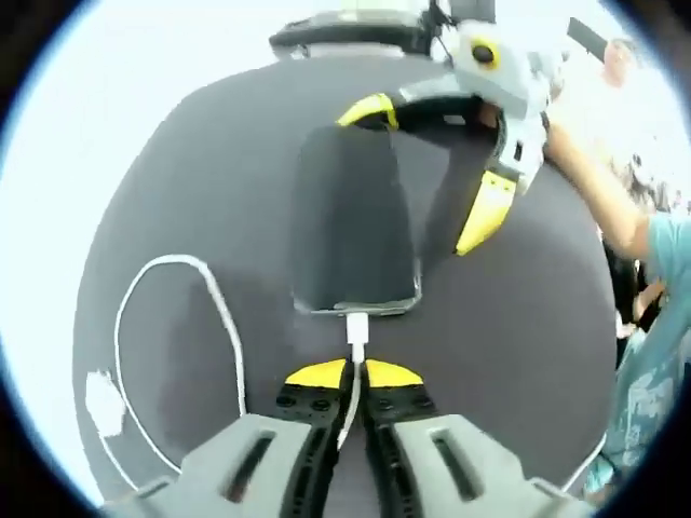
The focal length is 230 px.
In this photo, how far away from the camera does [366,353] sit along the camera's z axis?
12.4 centimetres

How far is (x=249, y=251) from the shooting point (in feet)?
0.501

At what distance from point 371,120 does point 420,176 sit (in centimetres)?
7.4

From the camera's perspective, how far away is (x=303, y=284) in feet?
0.462

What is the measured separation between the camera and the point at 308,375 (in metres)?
0.089

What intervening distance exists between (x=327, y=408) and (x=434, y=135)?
0.784 feet

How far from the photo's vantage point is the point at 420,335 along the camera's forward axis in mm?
126

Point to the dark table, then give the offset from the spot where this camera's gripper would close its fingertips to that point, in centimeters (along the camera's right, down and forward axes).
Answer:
(195, 195), offset (-14.7, -11.3, 5.6)

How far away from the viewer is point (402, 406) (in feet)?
0.210

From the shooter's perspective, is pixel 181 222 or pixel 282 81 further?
pixel 282 81

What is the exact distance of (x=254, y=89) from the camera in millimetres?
266

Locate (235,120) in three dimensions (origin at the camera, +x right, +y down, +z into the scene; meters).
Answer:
(-0.147, -0.180, 0.228)

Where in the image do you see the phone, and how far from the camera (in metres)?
[353,232], 0.149 metres

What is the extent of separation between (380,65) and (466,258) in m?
0.358

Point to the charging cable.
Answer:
(357, 342)

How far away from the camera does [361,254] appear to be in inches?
5.61

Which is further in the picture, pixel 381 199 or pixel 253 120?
pixel 253 120

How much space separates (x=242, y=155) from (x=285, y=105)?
9.9 centimetres

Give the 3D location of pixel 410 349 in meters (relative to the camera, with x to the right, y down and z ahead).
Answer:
(0.036, 0.052, 0.123)

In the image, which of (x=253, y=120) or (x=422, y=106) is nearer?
(x=422, y=106)
